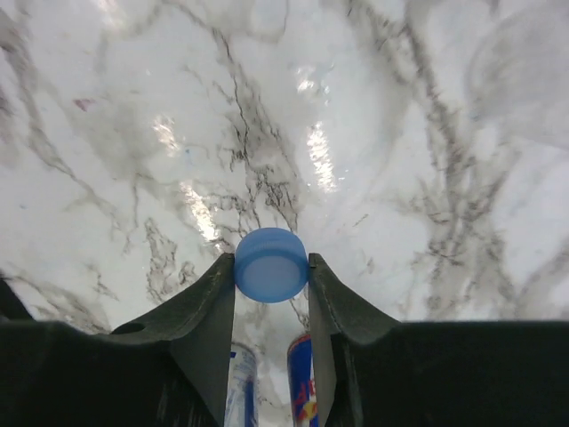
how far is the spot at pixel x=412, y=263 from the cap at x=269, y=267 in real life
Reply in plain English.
The distance is about 17.1 cm.
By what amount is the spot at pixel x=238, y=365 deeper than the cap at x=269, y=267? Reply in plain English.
The spot at pixel x=238, y=365 sits 13.5 cm further back.
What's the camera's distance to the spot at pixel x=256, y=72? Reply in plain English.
Estimated at 20.3 cm.
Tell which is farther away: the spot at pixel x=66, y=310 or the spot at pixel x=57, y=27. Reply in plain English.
The spot at pixel x=66, y=310 is more distant.
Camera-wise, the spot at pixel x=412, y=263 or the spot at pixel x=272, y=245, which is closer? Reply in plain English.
The spot at pixel x=272, y=245.
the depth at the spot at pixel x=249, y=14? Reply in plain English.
About 19.1 cm.
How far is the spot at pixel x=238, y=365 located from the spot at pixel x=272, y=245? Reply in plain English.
Roughly 17.6 cm in a straight line.
